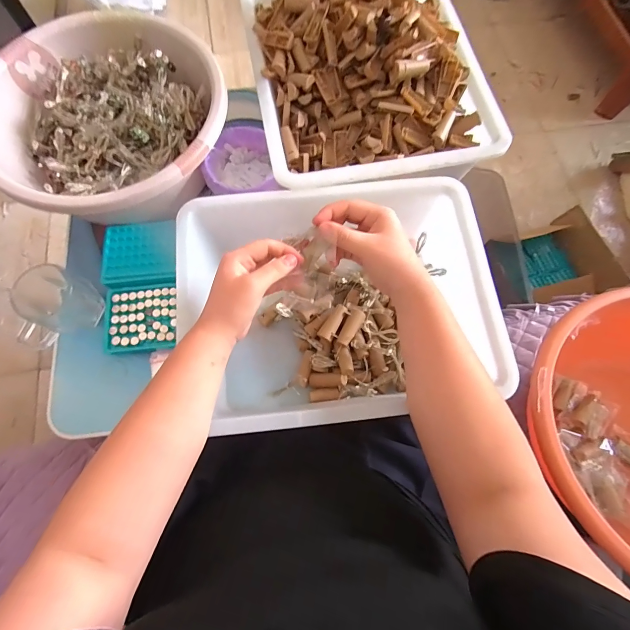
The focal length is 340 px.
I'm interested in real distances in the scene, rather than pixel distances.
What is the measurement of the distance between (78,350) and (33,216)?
38.07 inches

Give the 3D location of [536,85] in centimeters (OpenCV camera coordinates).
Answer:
(82.6, -85.4, 127.6)

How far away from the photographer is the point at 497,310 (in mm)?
397

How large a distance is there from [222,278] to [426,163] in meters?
0.311

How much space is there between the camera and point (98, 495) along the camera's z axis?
0.277 metres

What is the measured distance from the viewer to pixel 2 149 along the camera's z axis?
47.8 cm

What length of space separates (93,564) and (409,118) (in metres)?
0.607

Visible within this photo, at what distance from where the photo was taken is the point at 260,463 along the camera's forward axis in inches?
16.40

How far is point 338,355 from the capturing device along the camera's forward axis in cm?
44.3

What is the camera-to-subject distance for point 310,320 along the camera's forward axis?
466 millimetres

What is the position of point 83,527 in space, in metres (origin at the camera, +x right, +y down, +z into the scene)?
(-0.180, 0.165, 0.266)

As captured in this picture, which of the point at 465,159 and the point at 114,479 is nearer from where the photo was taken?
the point at 114,479

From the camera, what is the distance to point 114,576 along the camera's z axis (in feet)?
0.864

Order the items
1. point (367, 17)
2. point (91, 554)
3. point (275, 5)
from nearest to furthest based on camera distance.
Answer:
point (91, 554) → point (367, 17) → point (275, 5)

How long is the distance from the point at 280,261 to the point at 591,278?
36.88 inches

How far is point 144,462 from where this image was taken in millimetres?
297

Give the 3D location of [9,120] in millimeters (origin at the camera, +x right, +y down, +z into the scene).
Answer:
(-437, -279, 490)

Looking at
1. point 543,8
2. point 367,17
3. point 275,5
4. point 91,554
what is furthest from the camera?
point 543,8

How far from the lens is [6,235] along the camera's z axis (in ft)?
3.644

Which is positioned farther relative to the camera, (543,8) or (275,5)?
(543,8)

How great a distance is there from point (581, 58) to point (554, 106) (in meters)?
0.198

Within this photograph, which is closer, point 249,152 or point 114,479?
point 114,479

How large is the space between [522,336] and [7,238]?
146.9 centimetres
